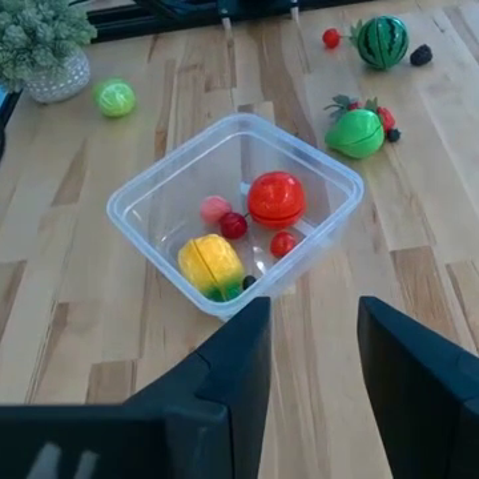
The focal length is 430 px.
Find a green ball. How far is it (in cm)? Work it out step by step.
Pixel: (113, 91)
Edge pixels: (108, 80), (122, 115)
Apparent size = sqrt((122 - 108)**2 + (115 - 80)**2) = 38 px
Real size ~ 4.6 cm
Distance = focal length * real size / apparent size = 430 * 4.6 / 38 = 52.1 cm
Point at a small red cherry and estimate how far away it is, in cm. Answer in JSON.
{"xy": [331, 37], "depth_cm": 59.5}
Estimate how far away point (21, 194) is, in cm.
48.7
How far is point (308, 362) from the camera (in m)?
0.337
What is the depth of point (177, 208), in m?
0.424
